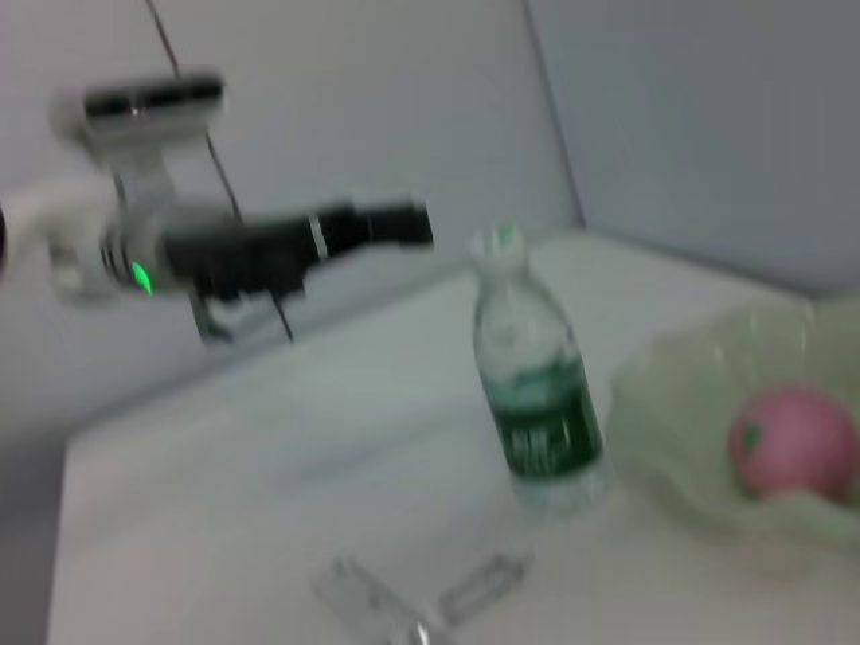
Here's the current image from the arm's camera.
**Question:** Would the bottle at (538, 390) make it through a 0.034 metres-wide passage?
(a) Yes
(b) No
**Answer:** b

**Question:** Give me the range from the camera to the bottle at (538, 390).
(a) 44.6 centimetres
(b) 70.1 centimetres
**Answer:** a

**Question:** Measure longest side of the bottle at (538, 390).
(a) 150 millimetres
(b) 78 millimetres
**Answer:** a

